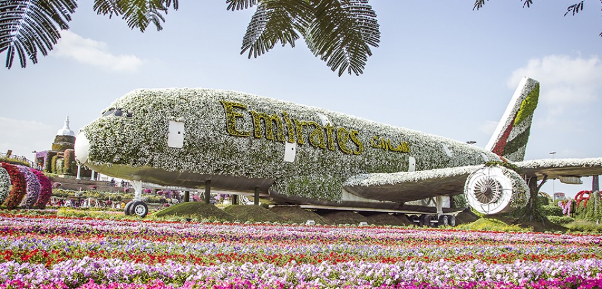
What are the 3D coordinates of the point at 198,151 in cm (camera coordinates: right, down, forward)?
(-309, 21, 1409)

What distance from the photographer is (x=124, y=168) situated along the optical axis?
43.8 feet

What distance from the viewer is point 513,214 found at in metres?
19.3

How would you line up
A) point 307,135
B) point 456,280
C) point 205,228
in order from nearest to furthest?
point 456,280 → point 205,228 → point 307,135

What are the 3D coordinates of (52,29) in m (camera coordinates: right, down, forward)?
(-0.75, -0.35, 1.40)

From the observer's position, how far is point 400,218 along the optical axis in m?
20.5

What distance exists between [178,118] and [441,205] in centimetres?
1278

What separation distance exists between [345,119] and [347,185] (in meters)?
2.61

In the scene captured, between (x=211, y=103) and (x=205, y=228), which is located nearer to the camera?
(x=205, y=228)

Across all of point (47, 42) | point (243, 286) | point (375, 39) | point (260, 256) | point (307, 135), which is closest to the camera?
point (47, 42)

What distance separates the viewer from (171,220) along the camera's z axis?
12.8 meters

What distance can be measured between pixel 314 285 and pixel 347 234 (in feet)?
22.4

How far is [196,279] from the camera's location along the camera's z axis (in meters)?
3.99

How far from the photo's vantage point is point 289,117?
53.0 feet

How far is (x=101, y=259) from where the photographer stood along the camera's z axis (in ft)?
14.8

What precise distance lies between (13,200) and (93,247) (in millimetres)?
12577

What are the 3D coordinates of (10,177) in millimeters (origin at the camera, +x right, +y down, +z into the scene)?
(-10212, 1175, 16375)

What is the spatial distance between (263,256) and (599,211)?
20.8m

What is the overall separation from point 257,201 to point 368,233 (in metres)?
5.91

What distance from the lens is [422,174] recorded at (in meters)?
16.2

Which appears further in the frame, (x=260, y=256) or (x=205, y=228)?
(x=205, y=228)

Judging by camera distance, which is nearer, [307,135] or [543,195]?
[307,135]

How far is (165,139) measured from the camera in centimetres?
1350
